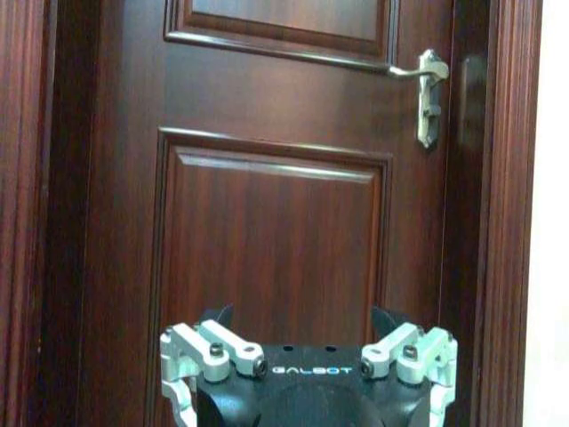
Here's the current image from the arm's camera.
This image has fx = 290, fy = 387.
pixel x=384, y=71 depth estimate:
575 mm
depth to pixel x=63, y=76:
436 mm
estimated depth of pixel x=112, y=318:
513 mm
